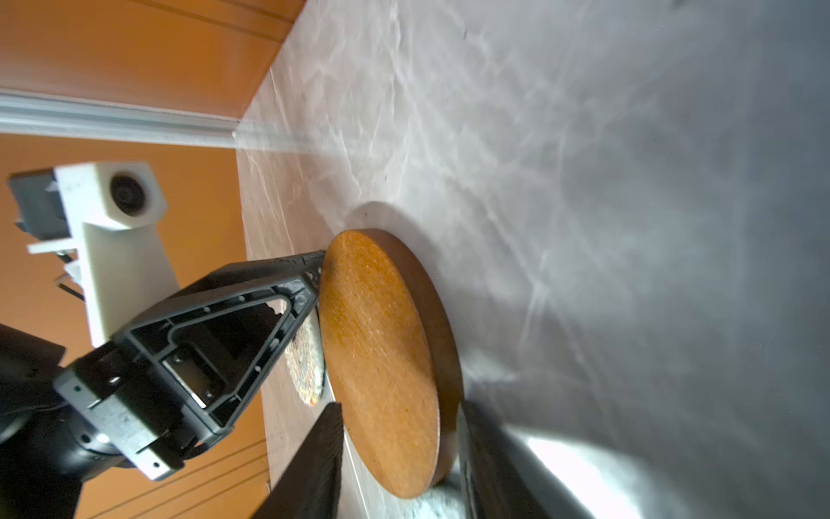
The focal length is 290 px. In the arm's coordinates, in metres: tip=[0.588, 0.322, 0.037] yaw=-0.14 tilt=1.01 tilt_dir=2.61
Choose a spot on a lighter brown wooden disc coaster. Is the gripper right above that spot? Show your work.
Lighter brown wooden disc coaster: pixel (393, 368)
Spot straight below the gripper: (419, 408)
Error right in the image: about -0.015 m
Error up in the image: about 0.006 m
Image right, in the arm's axes = (cos(yaw), sin(yaw)) = (cos(-0.14), sin(-0.14)) = (0.990, -0.140)
Image up, in the arm's axes = (-sin(yaw), cos(yaw)) = (0.140, 0.990)
Move = error right * image right + error up * image up = -0.015 * (0.990, -0.140) + 0.006 * (0.140, 0.990) = (-0.014, 0.008) m
New position = tip + move = (0.588, 0.322) + (-0.014, 0.008) = (0.574, 0.330) m
Distance to move = sqrt((-0.014)^2 + 0.008^2) = 0.016 m
Lined up (within 0.02 m)? 0.016 < 0.02, so yes
